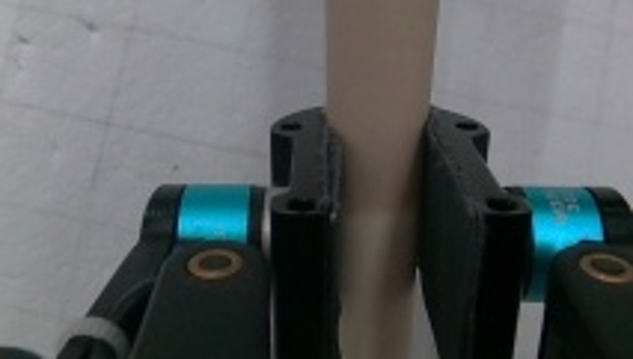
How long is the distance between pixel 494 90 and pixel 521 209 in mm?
62

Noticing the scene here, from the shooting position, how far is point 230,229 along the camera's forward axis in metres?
0.080

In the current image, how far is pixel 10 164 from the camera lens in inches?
4.99

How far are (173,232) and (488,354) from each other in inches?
1.60

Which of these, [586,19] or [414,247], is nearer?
[414,247]

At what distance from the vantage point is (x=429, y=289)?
0.090 m

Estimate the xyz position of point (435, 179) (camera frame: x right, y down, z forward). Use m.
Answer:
(0.016, 0.000, 0.087)

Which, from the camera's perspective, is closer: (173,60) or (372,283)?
(372,283)

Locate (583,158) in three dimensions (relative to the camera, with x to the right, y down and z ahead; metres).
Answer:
(0.053, -0.004, 0.127)

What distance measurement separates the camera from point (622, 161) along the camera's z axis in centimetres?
12.7

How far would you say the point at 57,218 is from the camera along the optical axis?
12.6 cm

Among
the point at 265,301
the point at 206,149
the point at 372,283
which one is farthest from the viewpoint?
the point at 206,149

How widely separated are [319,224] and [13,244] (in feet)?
0.260

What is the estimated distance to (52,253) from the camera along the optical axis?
0.125 meters

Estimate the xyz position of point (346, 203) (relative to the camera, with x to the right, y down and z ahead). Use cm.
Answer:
(0.4, 0.3, 9.1)

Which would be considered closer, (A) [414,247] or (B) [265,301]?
(B) [265,301]

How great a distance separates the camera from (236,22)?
5.08 inches

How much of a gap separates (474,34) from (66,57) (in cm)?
8.3

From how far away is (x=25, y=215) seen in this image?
126 millimetres

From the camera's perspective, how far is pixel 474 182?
0.078 m

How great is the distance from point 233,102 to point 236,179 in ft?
0.051

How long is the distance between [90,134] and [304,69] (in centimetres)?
4.5

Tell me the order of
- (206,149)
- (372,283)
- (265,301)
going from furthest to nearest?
(206,149), (372,283), (265,301)
